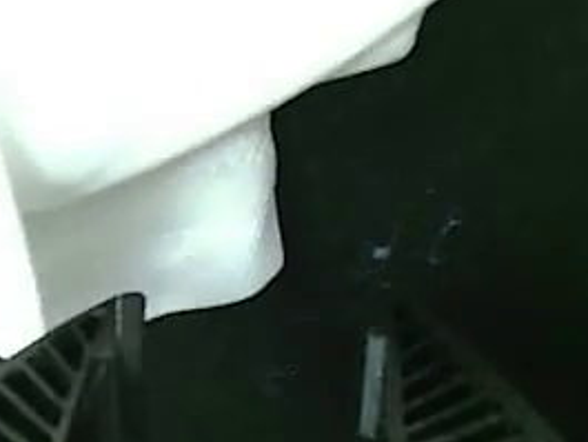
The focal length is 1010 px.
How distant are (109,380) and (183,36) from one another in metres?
0.046

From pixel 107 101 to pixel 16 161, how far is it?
15 mm

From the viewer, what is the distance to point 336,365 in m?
0.171

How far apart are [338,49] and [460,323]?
0.191ft

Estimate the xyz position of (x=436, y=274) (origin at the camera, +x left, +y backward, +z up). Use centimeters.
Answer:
(-2.3, -16.3, -0.8)

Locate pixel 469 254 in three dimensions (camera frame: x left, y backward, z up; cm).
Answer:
(-2.8, -16.2, -0.5)

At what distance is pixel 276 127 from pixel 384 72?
17 mm

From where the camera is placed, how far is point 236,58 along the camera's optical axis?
13.1 cm

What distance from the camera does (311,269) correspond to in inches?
6.32

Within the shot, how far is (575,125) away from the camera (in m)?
0.151

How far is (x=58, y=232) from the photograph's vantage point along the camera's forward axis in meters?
0.141

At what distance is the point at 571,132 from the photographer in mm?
151

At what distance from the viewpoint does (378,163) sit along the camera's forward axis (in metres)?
0.151

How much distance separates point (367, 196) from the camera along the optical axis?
0.154 metres

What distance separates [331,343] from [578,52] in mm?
60

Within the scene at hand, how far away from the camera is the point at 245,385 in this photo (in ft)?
0.557

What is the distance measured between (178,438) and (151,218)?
0.163 ft

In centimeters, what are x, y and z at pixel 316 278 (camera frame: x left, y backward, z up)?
(-0.3, -16.2, -0.9)
